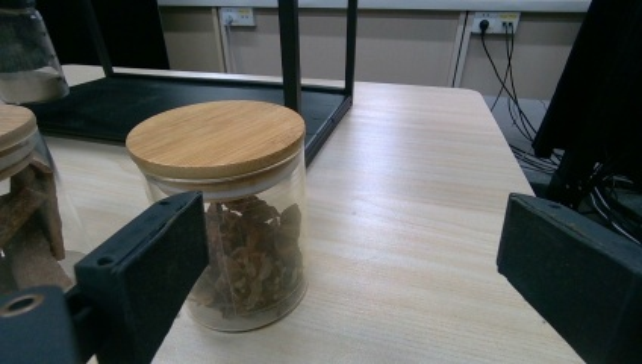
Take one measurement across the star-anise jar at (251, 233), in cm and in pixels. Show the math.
Physical span ≈ 10.3 cm
Edges: (203, 104), (282, 315)
Span in pixels = sqrt((282 - 203)^2 + (315 - 104)^2) = 225 px
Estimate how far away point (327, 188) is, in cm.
25.3
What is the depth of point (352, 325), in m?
0.15
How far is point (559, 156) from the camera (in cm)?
125.1
